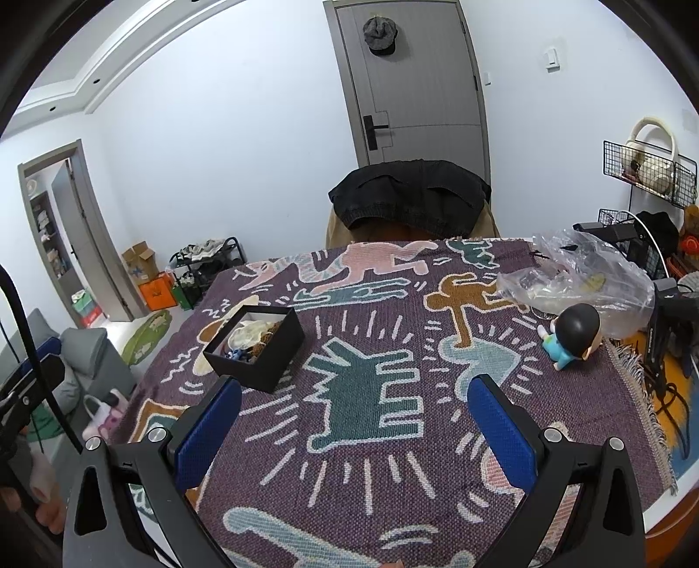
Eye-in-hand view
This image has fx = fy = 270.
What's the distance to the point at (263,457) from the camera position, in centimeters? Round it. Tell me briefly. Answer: In camera coordinates, the point at (263,457) has a depth of 26 centimeters.
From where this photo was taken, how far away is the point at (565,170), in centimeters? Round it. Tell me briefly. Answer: The z-distance from the camera to the point at (565,170) is 73 centimeters.
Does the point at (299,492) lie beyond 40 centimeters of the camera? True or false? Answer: False
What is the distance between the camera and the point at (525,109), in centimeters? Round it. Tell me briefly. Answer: Looking through the camera, the point at (525,109) is about 84 centimeters away.
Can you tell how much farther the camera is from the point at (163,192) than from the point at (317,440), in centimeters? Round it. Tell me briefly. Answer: The front-to-back separation from the point at (317,440) back to the point at (163,192) is 144 centimeters.
